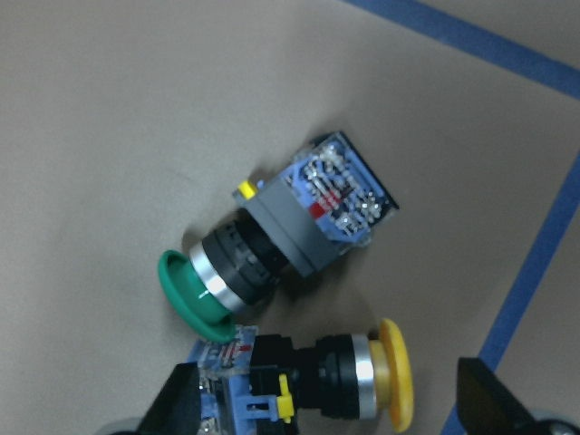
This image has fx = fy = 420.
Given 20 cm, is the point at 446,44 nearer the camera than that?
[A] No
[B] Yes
B
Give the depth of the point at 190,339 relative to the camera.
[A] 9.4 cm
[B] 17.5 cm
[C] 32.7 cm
B
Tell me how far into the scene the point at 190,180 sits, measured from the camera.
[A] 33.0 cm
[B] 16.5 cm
B
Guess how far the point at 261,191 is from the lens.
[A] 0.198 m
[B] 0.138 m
B
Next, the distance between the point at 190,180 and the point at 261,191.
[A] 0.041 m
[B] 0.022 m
A
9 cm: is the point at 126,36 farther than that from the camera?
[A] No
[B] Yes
B
